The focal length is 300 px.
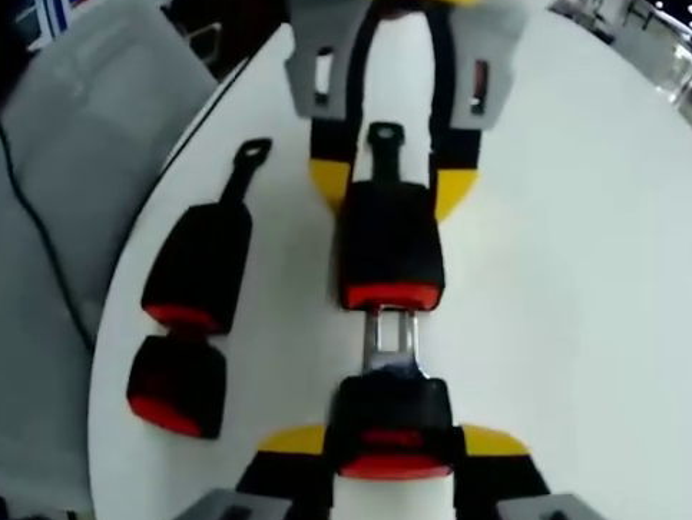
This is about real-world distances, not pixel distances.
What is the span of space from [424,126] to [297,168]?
0.370 feet

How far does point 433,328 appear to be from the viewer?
15.0cm

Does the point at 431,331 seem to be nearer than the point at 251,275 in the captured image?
Yes

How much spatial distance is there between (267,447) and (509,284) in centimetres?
15.3

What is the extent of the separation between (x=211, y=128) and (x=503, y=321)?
292 mm

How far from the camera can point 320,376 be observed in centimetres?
14.2

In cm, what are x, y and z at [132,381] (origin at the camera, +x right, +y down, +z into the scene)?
(-10.7, 5.4, 11.2)

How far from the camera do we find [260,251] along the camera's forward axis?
0.588 feet

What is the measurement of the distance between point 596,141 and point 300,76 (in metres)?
0.34

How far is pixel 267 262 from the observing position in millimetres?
175

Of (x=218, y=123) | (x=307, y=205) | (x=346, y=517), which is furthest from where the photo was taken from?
(x=218, y=123)

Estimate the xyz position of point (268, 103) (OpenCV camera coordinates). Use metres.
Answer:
(-0.079, -0.155, 0.266)

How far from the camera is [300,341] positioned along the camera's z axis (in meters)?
0.15

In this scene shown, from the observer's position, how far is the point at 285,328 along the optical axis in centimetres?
15.5

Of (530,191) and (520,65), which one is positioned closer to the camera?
(530,191)

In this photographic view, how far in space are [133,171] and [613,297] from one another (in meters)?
0.41

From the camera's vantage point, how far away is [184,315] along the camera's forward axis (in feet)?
0.44

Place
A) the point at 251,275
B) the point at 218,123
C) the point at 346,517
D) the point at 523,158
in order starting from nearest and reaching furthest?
the point at 346,517 → the point at 251,275 → the point at 523,158 → the point at 218,123

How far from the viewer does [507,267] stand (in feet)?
0.55

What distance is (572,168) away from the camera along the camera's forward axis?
8.44 inches

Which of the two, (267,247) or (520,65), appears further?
(520,65)

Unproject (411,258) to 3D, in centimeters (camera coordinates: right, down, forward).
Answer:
(3.0, -0.1, 13.8)

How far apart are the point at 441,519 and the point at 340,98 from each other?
20.1 centimetres
